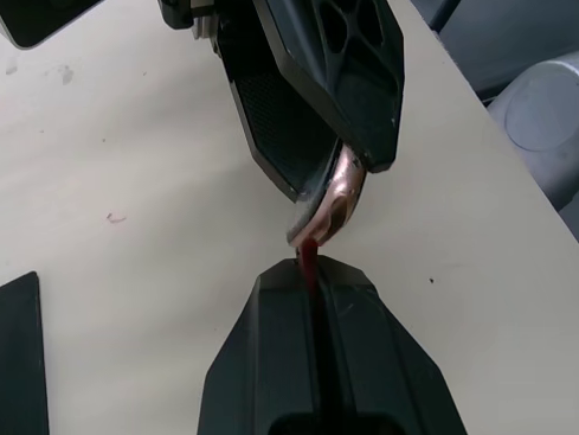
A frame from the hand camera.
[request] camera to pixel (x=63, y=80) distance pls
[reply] 0.31 meters.
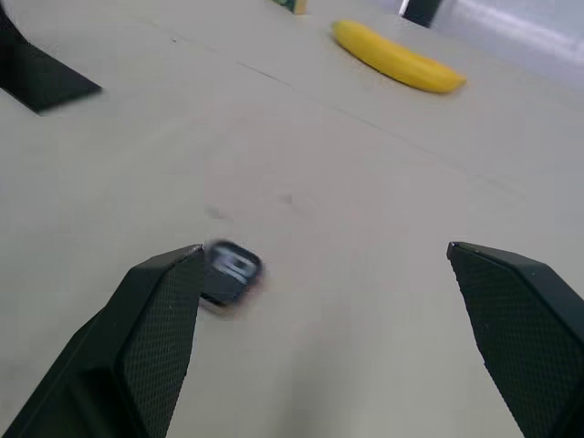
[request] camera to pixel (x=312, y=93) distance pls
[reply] 0.34 meters.
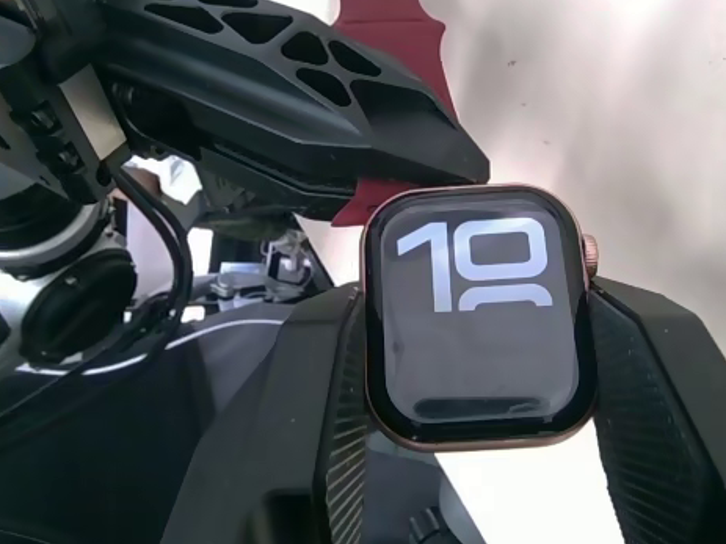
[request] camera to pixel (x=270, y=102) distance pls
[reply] 0.10 meters.
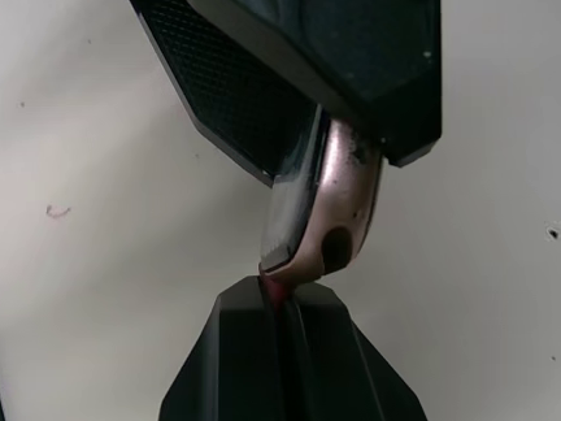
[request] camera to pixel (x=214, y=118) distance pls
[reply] 0.10 meters.
